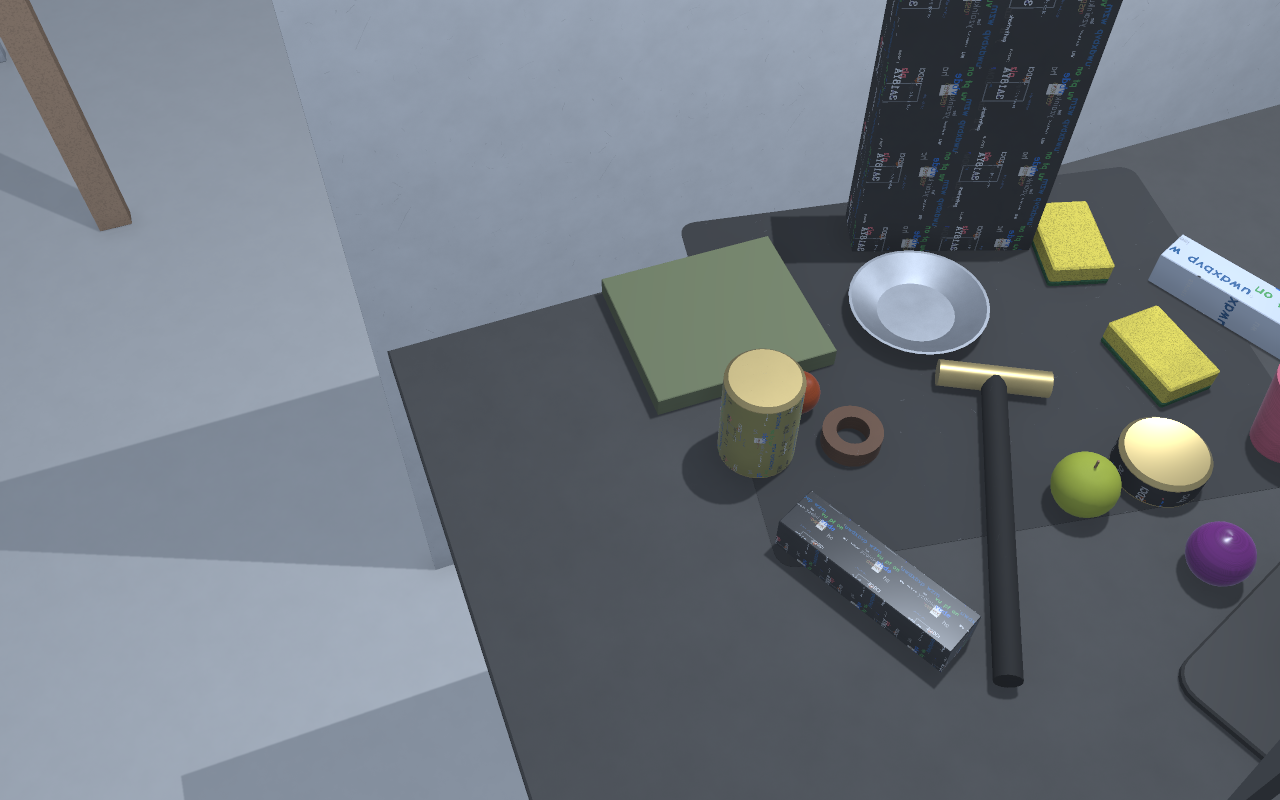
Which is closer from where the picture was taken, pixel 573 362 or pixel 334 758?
pixel 573 362

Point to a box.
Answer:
(712, 319)

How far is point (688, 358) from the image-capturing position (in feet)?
3.785

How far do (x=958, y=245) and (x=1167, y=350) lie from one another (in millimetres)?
244

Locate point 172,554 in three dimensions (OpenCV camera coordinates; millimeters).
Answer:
(-849, 280, 2095)

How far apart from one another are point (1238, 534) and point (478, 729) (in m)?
1.267

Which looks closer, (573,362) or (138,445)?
(573,362)

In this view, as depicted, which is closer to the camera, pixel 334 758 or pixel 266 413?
pixel 334 758

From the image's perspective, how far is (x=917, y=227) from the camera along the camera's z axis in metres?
1.247

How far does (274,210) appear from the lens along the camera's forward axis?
264.1cm

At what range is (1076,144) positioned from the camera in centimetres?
180.6

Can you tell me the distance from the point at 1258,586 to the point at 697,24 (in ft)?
2.782

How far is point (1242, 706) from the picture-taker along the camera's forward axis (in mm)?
946

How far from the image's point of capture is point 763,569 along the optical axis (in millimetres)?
1035

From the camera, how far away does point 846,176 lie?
1667mm

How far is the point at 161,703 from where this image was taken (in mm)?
1923

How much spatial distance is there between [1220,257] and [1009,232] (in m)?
0.215

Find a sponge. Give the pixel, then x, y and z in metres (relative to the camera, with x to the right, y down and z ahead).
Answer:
(1071, 246), at (0.464, -0.165, 1.242)

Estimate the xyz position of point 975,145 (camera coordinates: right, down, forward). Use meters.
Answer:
(0.336, -0.255, 1.157)
